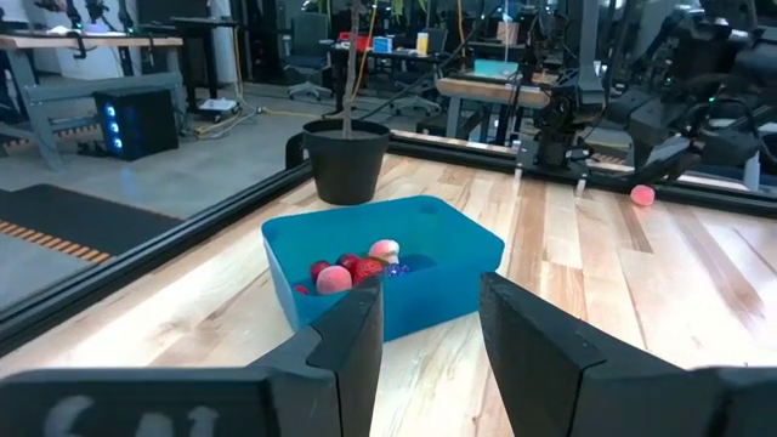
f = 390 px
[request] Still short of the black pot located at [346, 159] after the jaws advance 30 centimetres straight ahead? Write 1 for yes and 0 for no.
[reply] 1
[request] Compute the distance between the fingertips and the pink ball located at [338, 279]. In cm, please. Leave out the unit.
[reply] 24.3
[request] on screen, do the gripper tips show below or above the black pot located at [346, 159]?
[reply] below
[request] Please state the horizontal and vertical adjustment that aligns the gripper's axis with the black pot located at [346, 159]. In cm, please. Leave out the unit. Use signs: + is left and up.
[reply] (7.2, -4.3)
